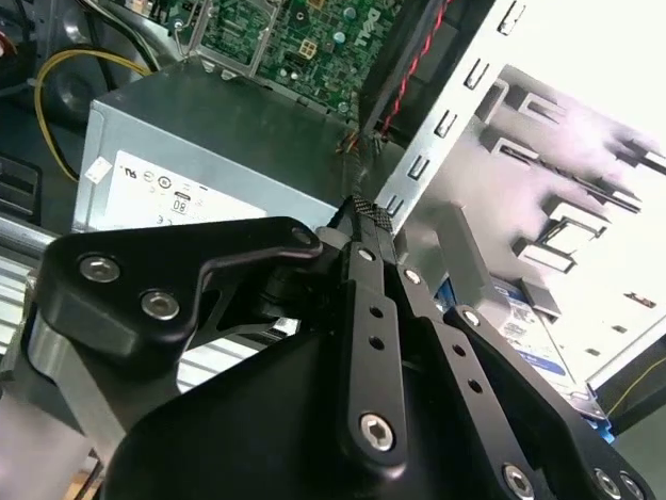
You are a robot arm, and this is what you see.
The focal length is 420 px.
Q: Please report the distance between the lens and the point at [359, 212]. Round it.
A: ~15 cm
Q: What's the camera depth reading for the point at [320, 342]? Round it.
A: ~9 cm
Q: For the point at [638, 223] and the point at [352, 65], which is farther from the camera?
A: The point at [638, 223]
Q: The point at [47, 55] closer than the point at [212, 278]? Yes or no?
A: No
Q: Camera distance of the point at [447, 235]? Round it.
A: ~36 cm
